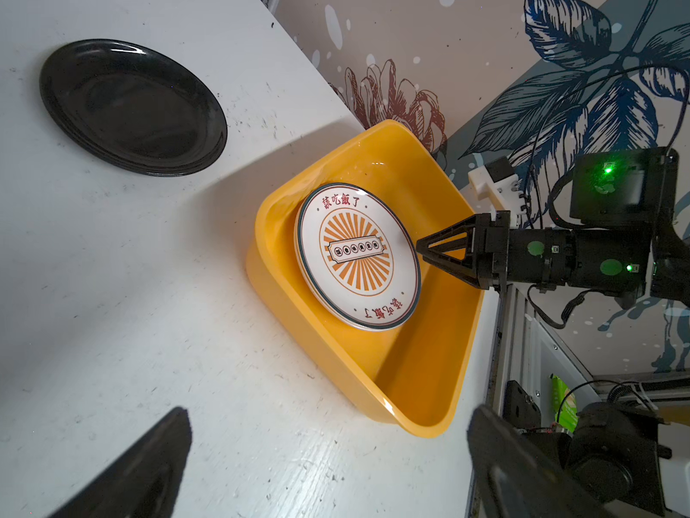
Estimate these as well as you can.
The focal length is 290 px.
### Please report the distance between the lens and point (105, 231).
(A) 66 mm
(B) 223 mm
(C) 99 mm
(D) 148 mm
(B)

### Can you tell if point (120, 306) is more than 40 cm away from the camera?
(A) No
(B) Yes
(A)

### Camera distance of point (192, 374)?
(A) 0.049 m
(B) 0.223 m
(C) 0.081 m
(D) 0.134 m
(B)

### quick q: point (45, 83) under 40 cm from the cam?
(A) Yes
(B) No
(A)

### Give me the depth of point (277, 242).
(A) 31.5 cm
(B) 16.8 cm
(A)

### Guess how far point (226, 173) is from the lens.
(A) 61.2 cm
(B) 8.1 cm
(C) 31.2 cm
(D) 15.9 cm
(C)

